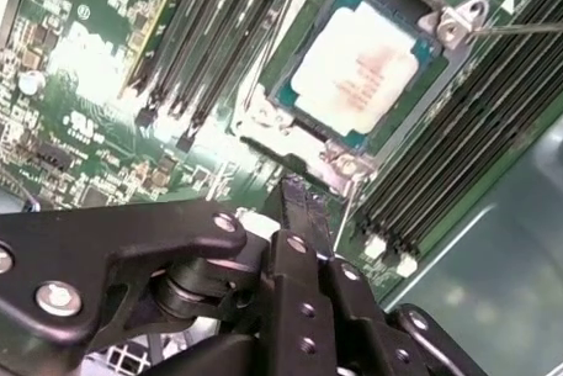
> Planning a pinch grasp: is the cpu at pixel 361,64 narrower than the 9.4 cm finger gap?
yes
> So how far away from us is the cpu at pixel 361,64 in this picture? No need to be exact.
20 cm from the camera.
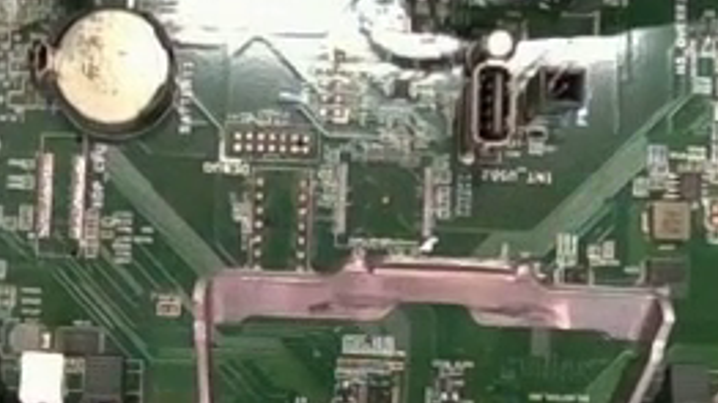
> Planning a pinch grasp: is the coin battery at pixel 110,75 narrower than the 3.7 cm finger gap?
yes
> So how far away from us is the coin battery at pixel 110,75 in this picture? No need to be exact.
19 cm from the camera.
